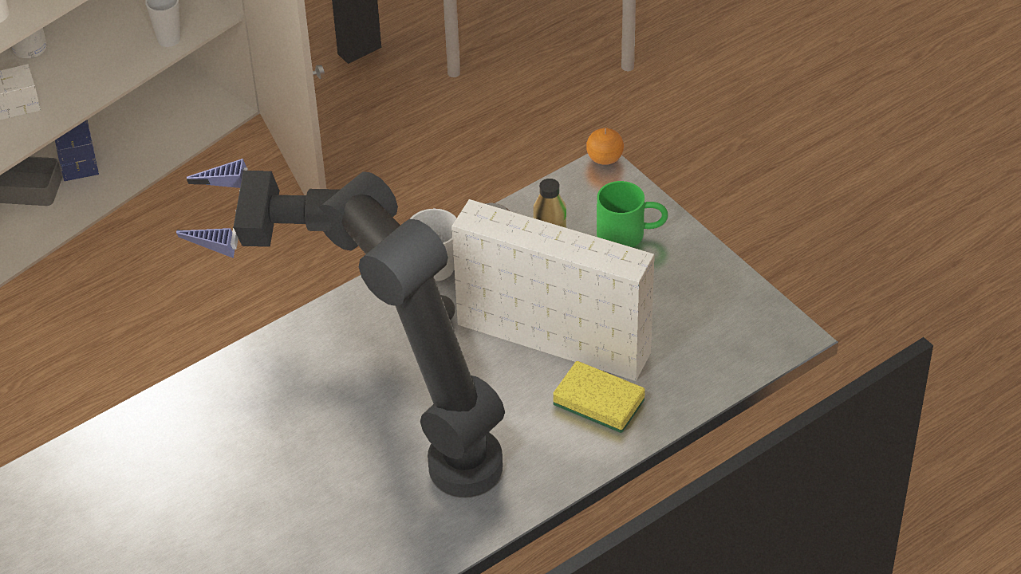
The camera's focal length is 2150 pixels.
| camera range to the mug @ <624, 213> | 3.26 m |
| the mug @ <624, 213> to the sponge @ <598, 396> dist | 0.33 m |
| point <703, 163> depth | 4.49 m |
| point-to-point distance the box @ <553, 288>–point <482, 273> | 0.11 m |
| point <703, 163>–point <578, 347> distance | 1.43 m |
| real distance point <723, 290> to point <872, 555> | 0.47 m |
